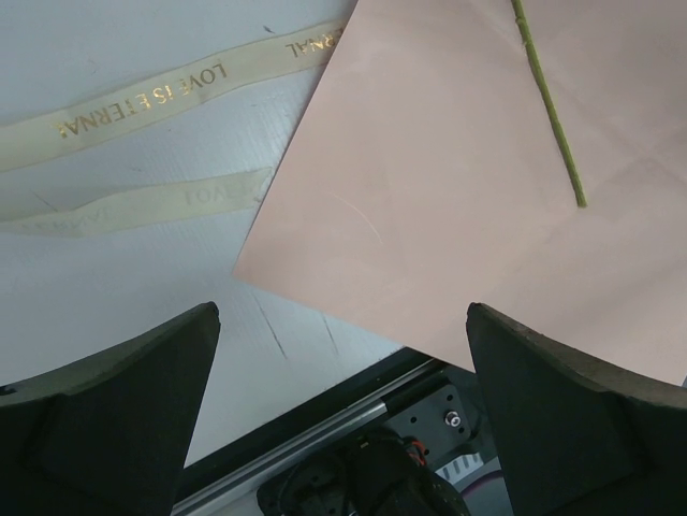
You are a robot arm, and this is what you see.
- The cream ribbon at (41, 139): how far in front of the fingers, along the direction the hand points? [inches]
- 5.3 in
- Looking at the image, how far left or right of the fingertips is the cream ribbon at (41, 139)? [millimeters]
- left by 182 mm
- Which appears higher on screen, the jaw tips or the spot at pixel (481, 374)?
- the jaw tips
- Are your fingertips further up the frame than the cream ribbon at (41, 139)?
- no
